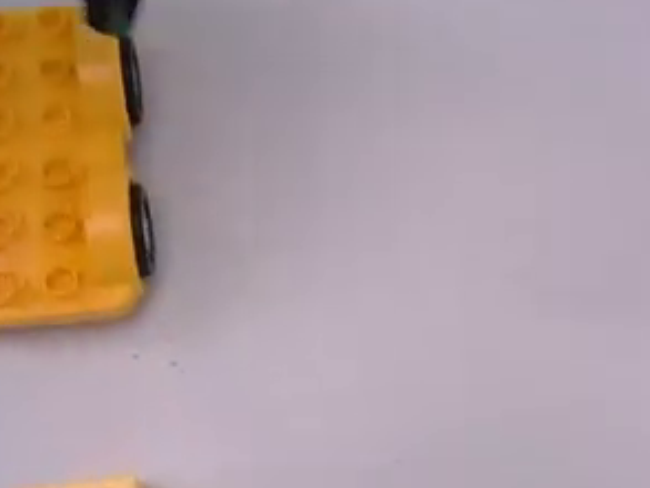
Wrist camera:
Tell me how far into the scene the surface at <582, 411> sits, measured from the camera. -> around 25.1 centimetres
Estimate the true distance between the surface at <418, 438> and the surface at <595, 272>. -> around 7.7 centimetres
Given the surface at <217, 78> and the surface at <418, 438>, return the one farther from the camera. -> the surface at <217, 78>
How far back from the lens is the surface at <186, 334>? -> around 25.1 centimetres
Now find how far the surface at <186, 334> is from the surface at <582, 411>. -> around 11.8 centimetres
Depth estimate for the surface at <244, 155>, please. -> around 27.2 centimetres
